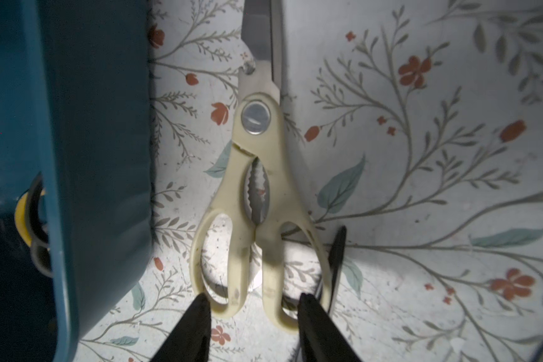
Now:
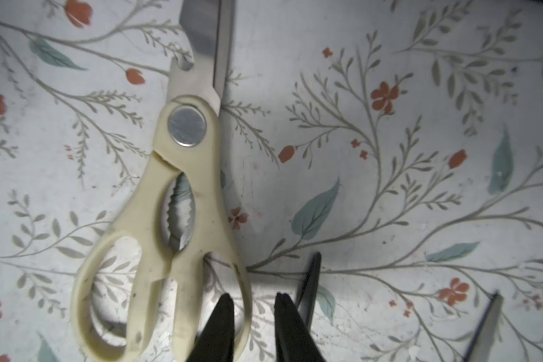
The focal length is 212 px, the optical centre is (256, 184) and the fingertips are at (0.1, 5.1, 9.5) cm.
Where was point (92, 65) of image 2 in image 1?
[164, 74]
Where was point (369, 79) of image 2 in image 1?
[396, 55]
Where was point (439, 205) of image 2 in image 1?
[488, 183]
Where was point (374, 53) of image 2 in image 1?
[401, 29]
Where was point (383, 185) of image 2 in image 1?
[415, 161]
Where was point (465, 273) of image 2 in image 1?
[529, 265]
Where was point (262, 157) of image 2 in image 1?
[290, 137]
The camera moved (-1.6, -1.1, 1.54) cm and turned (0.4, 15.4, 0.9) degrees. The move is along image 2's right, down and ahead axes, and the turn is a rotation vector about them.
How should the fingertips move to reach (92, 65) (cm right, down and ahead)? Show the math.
In image 1: (164, 74)
Lens distortion: small
With the camera's turn undone = (164, 74) rotated by (-0.4, -15.4, -0.9) degrees = (84, 59)
Shift in x = 84 - 92 = -8 px, too small to triangulate
Depth: about 9.0 cm
Right of the camera: about -7.0 cm
Down from the camera: about -4.7 cm
From the fingertips = (right, down, depth) - fingertips = (-7.0, -4.7, 9.0) - (0.1, 5.1, 9.5) = (-7.1, -9.8, -0.5) cm
Would the fingertips close on that exact spot? no
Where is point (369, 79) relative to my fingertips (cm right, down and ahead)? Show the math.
In image 1: (396, 55)
Lens distortion: small
With the camera's turn undone = (396, 55) rotated by (-0.4, -15.4, -0.9) degrees = (323, 71)
Shift in x = 323 - 369 = -46 px
Pixels from centre = 323 - 256 = 67 px
Depth = (focal length * move right - pixels from centre * move ahead) / shift = (212 * (-1.6) - 67 * 1.54) / (-46) = (-339.2 - 103.18) / (-46) = -442.38 / (-46) = 9.6 cm
Right of the camera: about 5.1 cm
Down from the camera: about -4.5 cm
From the fingertips = (right, down, depth) - fingertips = (5.1, -4.5, 9.6) - (0.1, 5.1, 9.5) = (5.0, -9.6, 0.1) cm
Would the fingertips close on that exact spot? no
